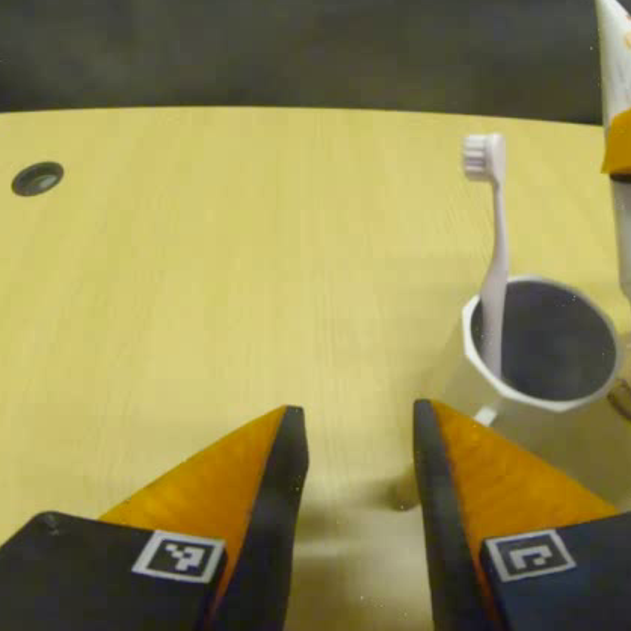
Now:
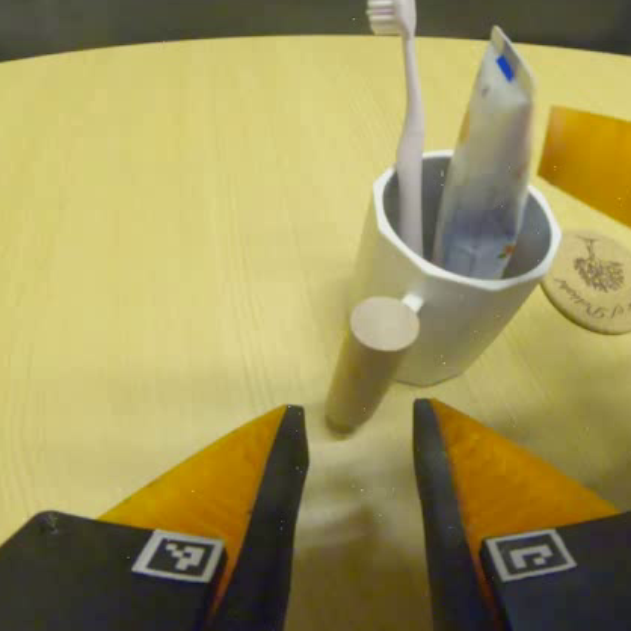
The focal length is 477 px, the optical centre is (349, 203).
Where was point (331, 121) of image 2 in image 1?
[423, 205]
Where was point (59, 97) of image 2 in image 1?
[159, 155]
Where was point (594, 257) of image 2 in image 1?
out of view
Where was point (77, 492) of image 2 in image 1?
hidden
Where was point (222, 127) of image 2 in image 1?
[319, 204]
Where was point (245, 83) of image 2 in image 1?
[342, 158]
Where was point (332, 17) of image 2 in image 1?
[428, 94]
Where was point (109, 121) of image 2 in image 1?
[209, 187]
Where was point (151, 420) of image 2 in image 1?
hidden
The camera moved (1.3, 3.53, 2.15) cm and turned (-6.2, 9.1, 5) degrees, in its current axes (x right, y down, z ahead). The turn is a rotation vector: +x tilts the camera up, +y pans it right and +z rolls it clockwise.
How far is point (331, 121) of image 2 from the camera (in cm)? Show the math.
Match in image 1: (423, 205)
Lens distortion: too large to triangulate
Depth ~ 43.0 cm
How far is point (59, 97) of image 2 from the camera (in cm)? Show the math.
Match in image 1: (159, 155)
Lens distortion: too large to triangulate
Depth ~ 40.4 cm
